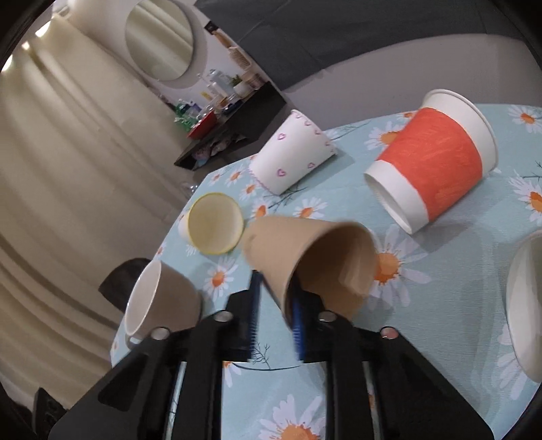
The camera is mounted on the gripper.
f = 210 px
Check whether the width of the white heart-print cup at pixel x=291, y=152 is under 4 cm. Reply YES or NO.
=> NO
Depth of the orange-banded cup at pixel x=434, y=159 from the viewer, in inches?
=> ~3.3 in
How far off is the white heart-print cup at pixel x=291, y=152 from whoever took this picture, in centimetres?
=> ~21.0 cm
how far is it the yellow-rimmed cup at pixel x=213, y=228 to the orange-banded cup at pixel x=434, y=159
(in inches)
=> ~9.1 in
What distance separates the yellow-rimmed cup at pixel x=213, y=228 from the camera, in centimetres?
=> ~24.7 cm
